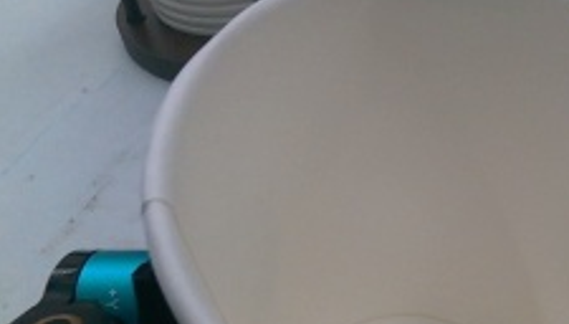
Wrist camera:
### What is the distance between the camera and the paper cup @ (469, 254)?
The estimated depth of the paper cup @ (469, 254) from the camera is 99 mm.

### Pixel (555, 297) and the paper cup @ (469, 254): distance?
The 3D distance between pixel (555, 297) and the paper cup @ (469, 254) comes to 18 mm.

### Is pixel (555, 297) more remote from the camera than pixel (140, 234)? Answer yes or no.
no

### Work out how far pixel (120, 77) is from the camera's viewpoint.
Along the camera's viewing axis, pixel (120, 77) is 239 mm out.

